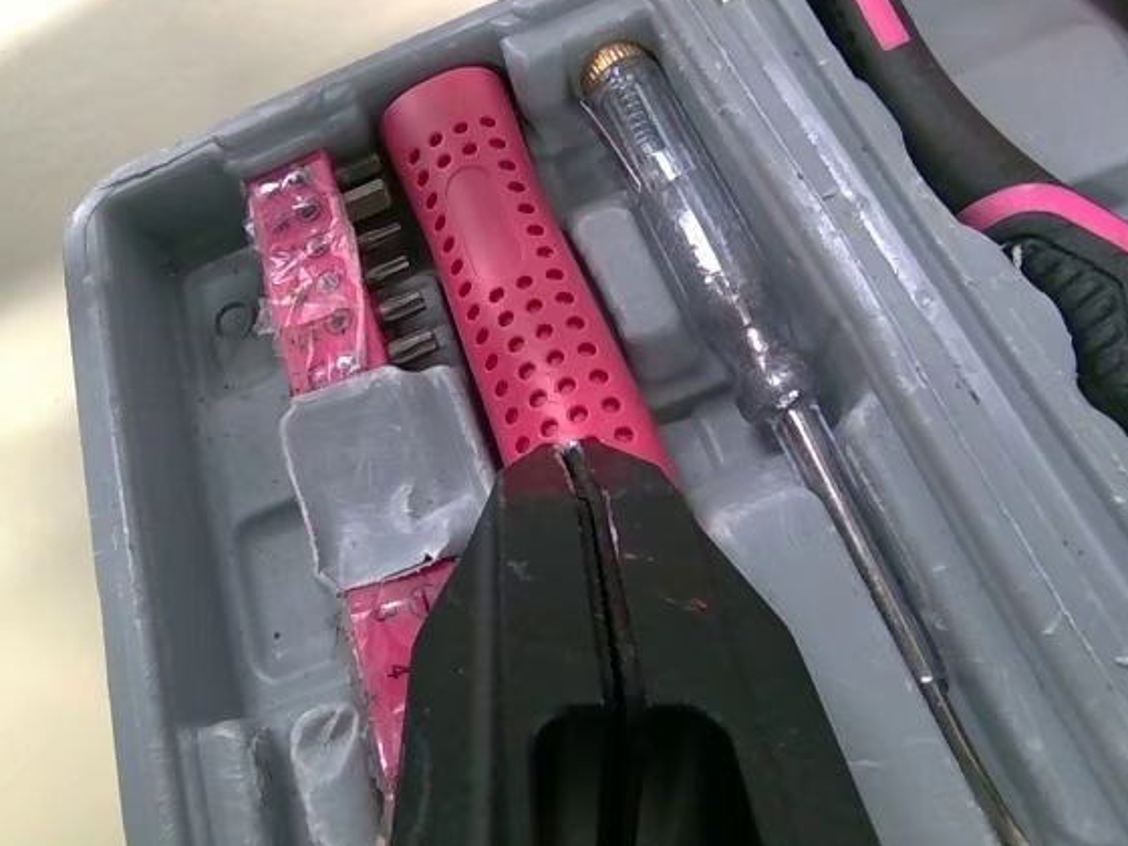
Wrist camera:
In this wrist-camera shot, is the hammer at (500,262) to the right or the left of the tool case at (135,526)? right
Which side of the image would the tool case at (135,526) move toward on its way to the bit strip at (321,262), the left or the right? right
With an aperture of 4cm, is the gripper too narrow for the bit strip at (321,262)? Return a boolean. false
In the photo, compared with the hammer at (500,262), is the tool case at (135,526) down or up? down
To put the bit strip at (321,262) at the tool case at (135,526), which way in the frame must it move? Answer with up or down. down
